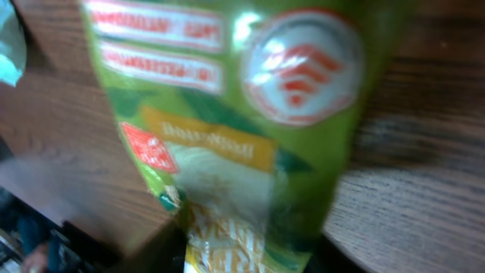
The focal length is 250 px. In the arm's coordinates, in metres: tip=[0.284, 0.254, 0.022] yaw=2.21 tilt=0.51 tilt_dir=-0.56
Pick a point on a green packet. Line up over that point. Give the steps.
Green packet: at (238, 79)
Going straight down, the gripper lands at: (239, 225)
Offset right in the picture ≈ -0.004 m
Offset up in the picture ≈ 0.057 m
Picture right, in the arm's axes = (cos(yaw), sin(yaw)) = (cos(2.21), sin(2.21)) = (-0.597, 0.803)
Picture up, in the arm's axes = (-sin(yaw), cos(yaw)) = (-0.803, -0.597)
Move = offset right × picture right + offset up × picture up = -0.004 × (-0.597, 0.803) + 0.057 × (-0.803, -0.597) = (-0.043, -0.037) m
New position = tip + move = (0.284, 0.254) + (-0.043, -0.037) = (0.241, 0.217) m
Length of the move = √((-0.043)² + (-0.037)²) = 0.057 m
Lined up already (within 0.02 m)? 0.057 ≥ 0.02, so no
